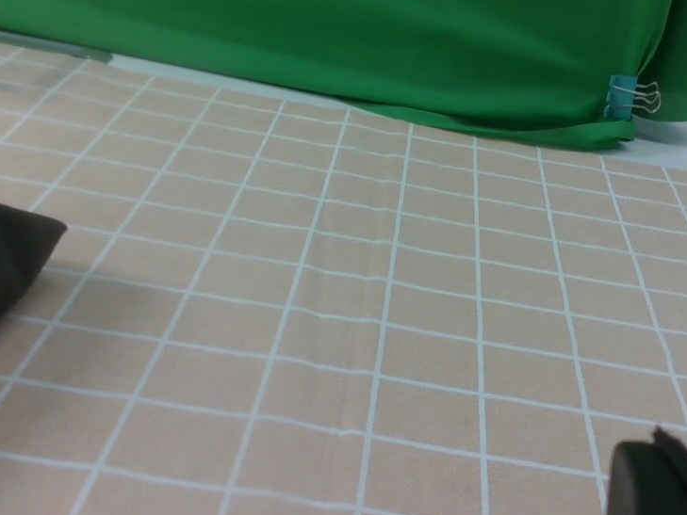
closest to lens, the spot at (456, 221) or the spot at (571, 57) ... The spot at (456, 221)
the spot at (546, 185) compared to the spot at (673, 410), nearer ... The spot at (673, 410)
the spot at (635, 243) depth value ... 19.4 inches
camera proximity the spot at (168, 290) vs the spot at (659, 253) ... The spot at (168, 290)
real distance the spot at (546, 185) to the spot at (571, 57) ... 5.0 inches
